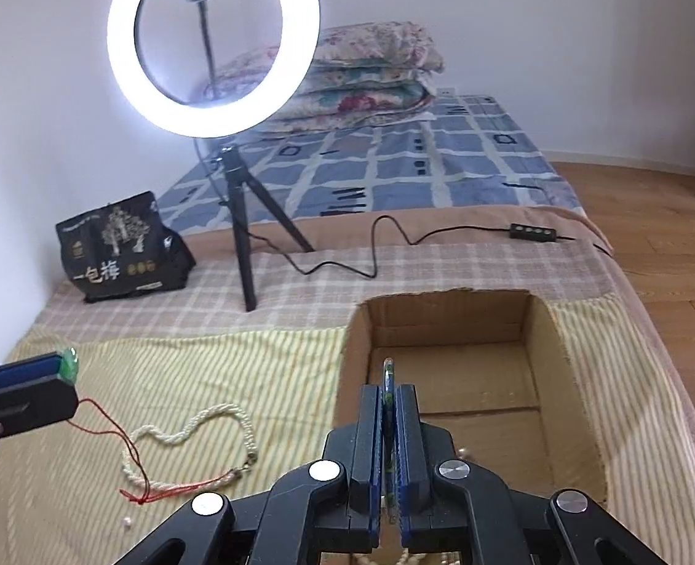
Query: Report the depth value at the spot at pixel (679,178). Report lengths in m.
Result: approximately 1.255 m
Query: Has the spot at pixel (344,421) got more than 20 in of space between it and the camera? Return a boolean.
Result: false
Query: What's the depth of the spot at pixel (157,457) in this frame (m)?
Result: approximately 0.307 m
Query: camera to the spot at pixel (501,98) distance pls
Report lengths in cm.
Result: approximately 136.5 cm
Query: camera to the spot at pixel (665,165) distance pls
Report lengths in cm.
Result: approximately 131.4 cm
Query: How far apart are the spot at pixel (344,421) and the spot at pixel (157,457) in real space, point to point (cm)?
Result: approximately 20.2 cm
